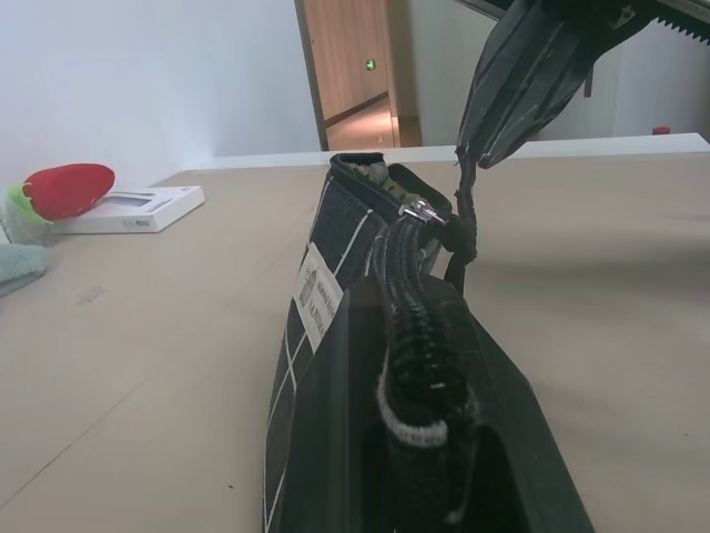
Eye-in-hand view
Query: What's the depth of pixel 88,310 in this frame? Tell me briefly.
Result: About 35.2 centimeters from the camera.
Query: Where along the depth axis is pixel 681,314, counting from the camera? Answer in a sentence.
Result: Its depth is about 23.4 centimeters.
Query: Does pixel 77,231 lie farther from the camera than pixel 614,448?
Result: Yes.
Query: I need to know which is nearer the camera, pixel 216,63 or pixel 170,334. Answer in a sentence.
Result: Pixel 170,334 is nearer the lens.
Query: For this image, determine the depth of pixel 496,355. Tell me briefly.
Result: Depth: 6.7 centimeters.
